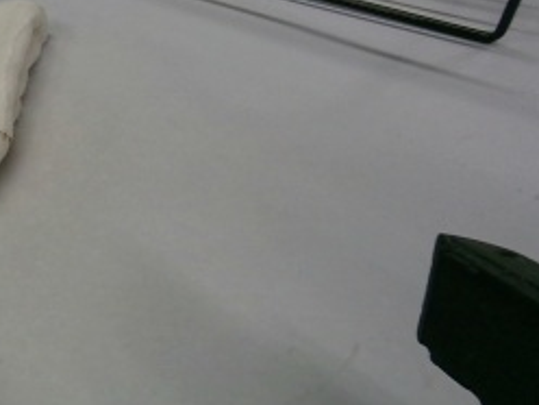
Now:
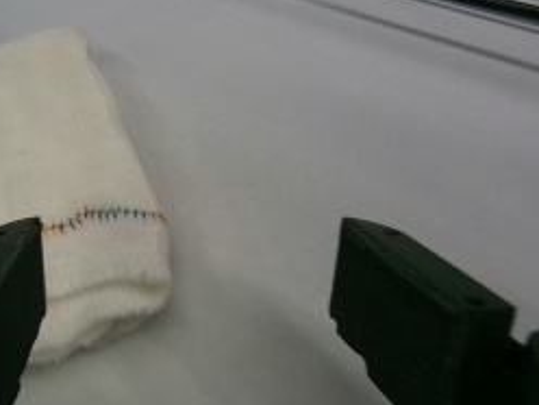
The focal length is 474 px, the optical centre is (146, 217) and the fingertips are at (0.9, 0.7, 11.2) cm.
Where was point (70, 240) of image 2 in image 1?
out of view
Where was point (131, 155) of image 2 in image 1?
[5, 92]
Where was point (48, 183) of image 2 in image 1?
out of view
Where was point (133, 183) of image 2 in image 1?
out of view
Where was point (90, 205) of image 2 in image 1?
out of view
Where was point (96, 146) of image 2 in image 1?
out of view
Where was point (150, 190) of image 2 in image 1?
[6, 116]
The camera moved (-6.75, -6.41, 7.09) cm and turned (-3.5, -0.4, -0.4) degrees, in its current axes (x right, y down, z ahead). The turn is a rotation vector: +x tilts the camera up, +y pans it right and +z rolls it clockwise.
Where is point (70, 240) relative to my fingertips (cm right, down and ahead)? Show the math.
Match in image 1: out of view, so can't triangulate
Depth ≈ 13.7 cm
Right of the camera = (x − centre x) × depth / focal length = (70 − 146) × 13.7 / 474 = -2.2 cm
Down from the camera = (y − centre y) × depth / focal length = (240 − 217) × 13.7 / 474 = 0.7 cm
Offset = (right, down, depth) − fingertips = (-2.2, 0.7, 13.7) − (0.9, 0.7, 11.2) = (-3.1, 0.0, 2.5) cm
Between the fingers? no
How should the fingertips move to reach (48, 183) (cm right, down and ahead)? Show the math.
Match in image 1: out of view, so can't triangulate
Depth ≈ 15.2 cm
Right of the camera = (x − centre x) × depth / focal length = (48 − 146) × 15.2 / 474 = -3.1 cm
Down from the camera = (y − centre y) × depth / focal length = (183 − 217) × 15.2 / 474 = -1.1 cm
Offset = (right, down, depth) − fingertips = (-3.1, -1.1, 15.2) − (0.9, 0.7, 11.2) = (-4.0, -1.8, 4.0) cm
Between the fingers? no
